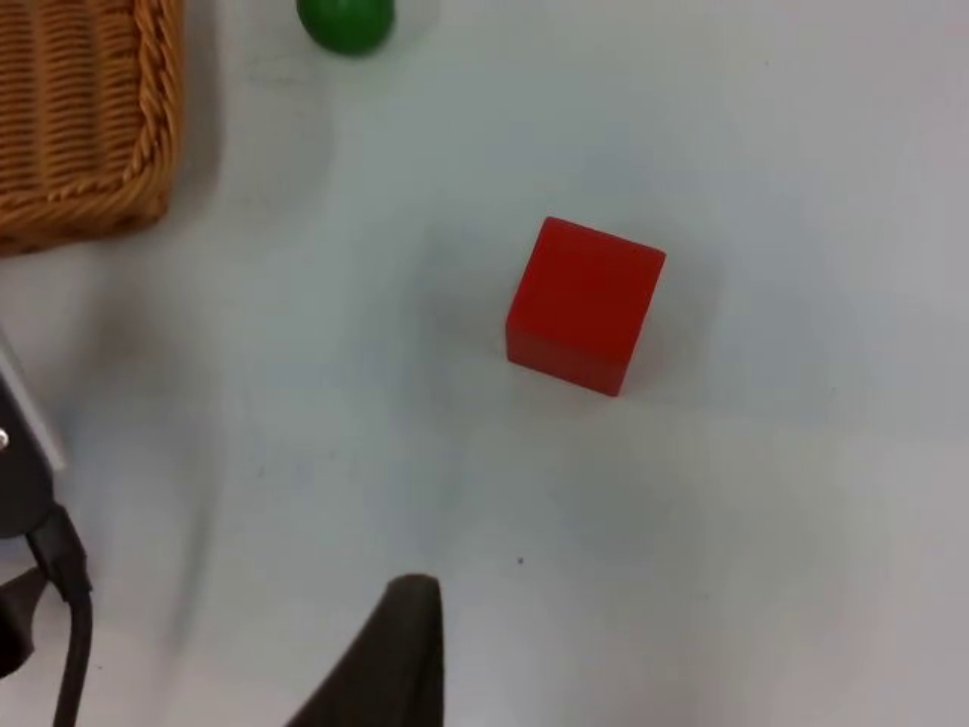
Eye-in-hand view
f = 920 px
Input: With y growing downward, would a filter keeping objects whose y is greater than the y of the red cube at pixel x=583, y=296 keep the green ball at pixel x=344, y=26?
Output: No
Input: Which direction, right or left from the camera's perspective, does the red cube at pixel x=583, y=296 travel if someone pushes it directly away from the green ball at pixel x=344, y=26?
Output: Right
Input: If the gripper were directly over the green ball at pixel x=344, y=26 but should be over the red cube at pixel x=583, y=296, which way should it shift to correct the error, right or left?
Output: Right
